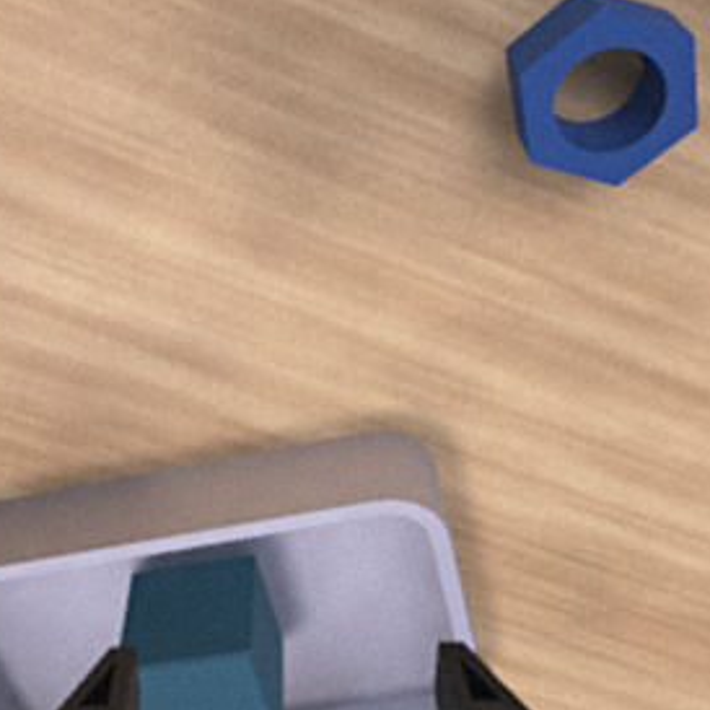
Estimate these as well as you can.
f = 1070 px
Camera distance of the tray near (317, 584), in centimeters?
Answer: around 23.8 centimeters
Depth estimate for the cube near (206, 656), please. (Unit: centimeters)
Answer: around 21.0 centimeters
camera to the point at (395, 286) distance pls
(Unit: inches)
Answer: around 7.9 inches
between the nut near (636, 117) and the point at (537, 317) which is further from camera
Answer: the point at (537, 317)
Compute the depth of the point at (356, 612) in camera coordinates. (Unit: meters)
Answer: around 0.244 meters
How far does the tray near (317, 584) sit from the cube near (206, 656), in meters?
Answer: around 0.036 meters
